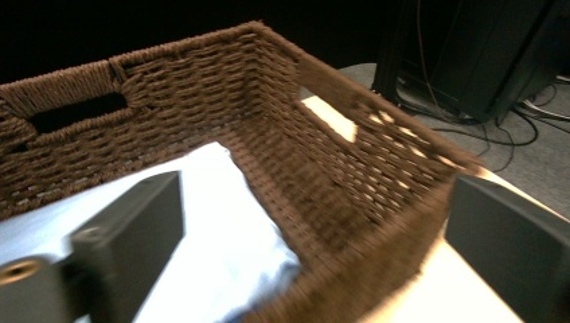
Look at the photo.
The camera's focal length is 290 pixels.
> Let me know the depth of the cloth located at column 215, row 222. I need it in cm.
Approximately 21 cm
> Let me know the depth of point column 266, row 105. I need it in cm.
Approximately 36 cm
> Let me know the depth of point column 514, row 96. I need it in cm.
Approximately 128 cm
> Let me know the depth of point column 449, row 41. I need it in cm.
Approximately 126 cm
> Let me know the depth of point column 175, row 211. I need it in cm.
Approximately 8 cm
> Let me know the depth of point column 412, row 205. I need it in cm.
Approximately 21 cm
